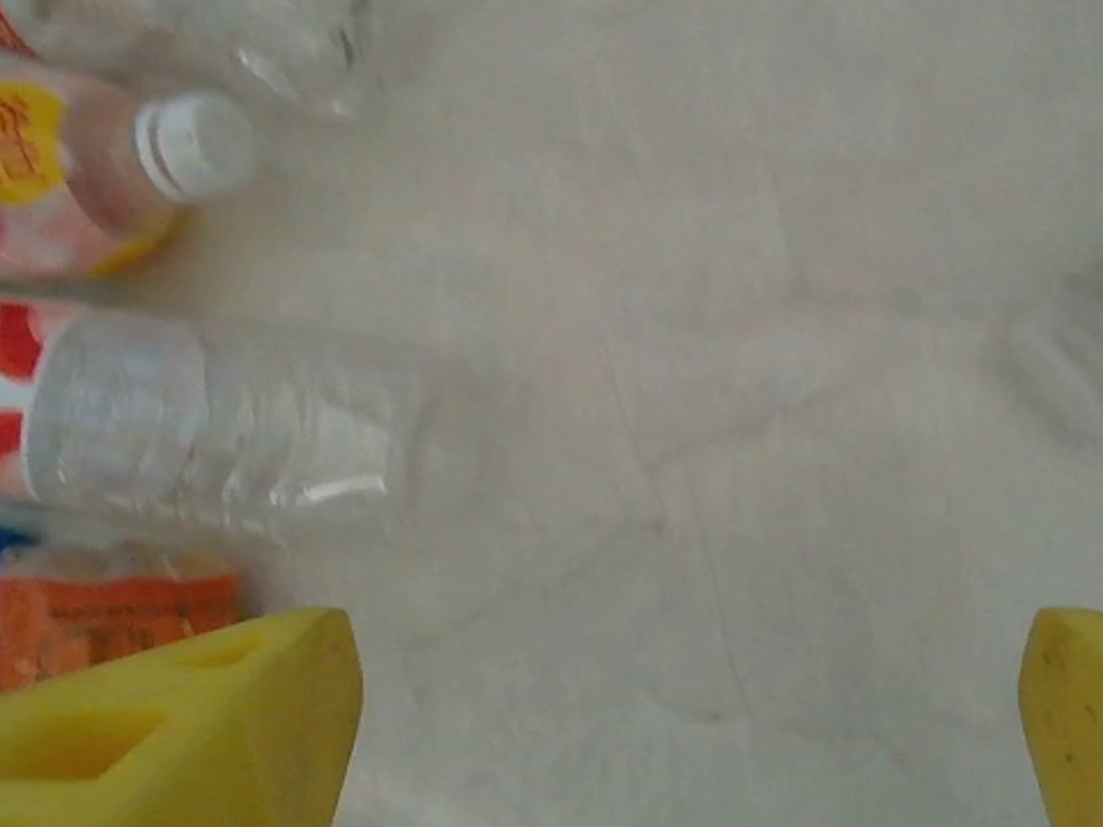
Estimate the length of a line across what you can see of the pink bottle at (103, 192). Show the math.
Actual size ~ 5.8 cm
Edges: (103, 81), (103, 272)
Size in the image = 272 - 81 = 191 px
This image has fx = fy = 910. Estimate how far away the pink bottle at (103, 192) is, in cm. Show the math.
Depth = focal length * actual size / size in the image = 910 * 5.8 / 191 = 27.6 cm
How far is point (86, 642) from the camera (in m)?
0.230
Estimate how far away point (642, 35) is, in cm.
29.3
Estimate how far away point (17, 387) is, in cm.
24.0
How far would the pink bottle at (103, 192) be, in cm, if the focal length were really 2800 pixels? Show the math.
Depth = focal length * actual size / size in the image = 2800 * 5.8 / 191 = 85.0 cm
